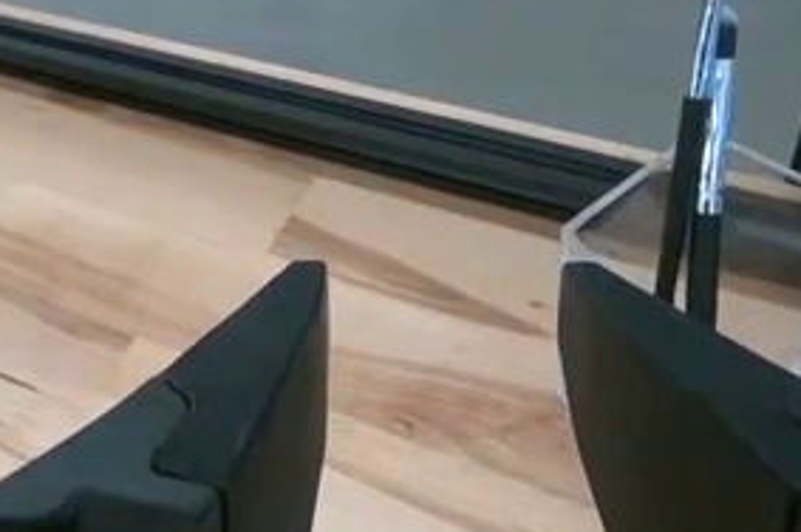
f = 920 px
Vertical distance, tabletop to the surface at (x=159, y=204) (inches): 0.0
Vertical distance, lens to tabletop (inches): 10.3
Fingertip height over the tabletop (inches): 6.7
